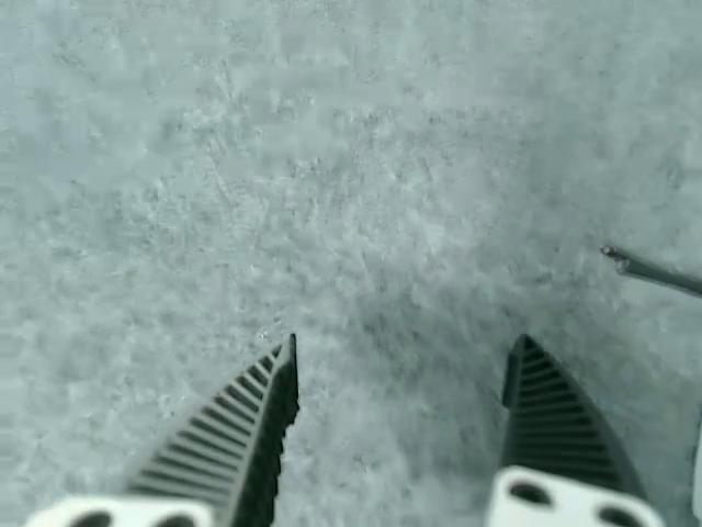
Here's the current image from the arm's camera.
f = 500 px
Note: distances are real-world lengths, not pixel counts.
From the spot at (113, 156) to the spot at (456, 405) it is 13.6 cm.
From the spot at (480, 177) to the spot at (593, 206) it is 3.6 cm.
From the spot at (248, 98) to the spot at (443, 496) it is 14.1 cm.
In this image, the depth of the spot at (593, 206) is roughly 15.8 cm.
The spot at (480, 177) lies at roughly 16.3 cm from the camera.
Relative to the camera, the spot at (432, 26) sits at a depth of 17.1 cm.
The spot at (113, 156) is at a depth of 16.5 cm.
